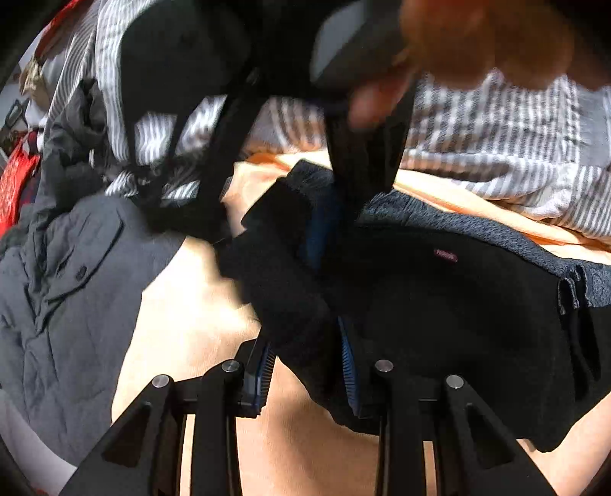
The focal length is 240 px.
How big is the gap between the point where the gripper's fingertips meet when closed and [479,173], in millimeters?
215

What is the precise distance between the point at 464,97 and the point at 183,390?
27.3 centimetres

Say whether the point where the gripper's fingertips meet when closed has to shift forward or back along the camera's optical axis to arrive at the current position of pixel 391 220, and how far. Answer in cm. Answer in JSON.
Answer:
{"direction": "forward", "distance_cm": 3.5}

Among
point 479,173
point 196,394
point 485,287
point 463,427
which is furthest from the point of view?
point 479,173

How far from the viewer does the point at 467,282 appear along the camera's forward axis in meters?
0.130

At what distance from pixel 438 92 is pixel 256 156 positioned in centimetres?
20.4

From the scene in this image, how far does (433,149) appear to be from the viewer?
18.4 cm

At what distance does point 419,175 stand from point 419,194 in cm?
2.4

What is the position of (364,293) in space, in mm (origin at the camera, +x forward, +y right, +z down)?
(139, 35, 21)

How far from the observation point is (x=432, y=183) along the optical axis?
0.198 metres

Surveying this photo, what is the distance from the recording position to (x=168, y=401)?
58mm

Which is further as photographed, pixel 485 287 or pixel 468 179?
pixel 468 179

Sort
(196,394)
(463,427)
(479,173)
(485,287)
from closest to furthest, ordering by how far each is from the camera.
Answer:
(463,427)
(196,394)
(485,287)
(479,173)

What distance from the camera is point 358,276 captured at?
0.477ft

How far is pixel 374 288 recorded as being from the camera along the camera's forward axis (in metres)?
0.139

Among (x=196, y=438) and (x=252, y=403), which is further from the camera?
(x=252, y=403)

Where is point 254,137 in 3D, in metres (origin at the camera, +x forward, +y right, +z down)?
(0.227, -0.057, -0.131)

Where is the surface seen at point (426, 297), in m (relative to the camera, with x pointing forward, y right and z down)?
(0.131, 0.074, 0.024)

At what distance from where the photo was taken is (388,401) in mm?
62

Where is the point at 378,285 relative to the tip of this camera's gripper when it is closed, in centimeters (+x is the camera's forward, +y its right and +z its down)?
(1.0, 4.4, -1.8)

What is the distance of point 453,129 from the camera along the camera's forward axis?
0.527ft

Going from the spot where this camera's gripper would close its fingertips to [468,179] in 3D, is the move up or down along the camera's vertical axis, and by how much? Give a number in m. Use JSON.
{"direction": "up", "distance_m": 0.116}

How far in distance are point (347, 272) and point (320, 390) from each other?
7.4cm

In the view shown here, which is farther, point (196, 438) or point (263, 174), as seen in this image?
point (263, 174)

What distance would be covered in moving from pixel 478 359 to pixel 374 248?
102 mm

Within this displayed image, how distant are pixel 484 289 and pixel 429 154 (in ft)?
0.449

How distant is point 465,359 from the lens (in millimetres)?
106
